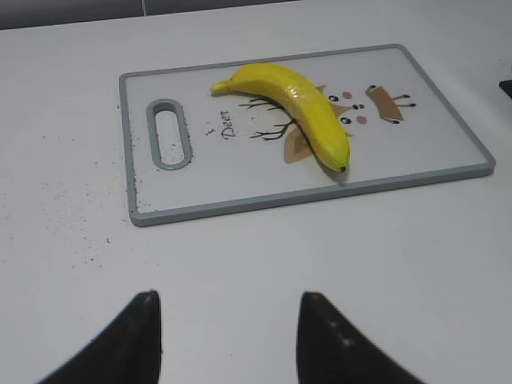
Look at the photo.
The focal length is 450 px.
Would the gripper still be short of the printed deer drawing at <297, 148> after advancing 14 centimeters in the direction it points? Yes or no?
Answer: yes
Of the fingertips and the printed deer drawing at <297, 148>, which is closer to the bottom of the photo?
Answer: the fingertips
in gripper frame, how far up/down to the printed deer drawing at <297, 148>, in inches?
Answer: down by 1.3 inches
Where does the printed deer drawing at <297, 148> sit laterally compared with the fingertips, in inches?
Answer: right by 2.9 inches
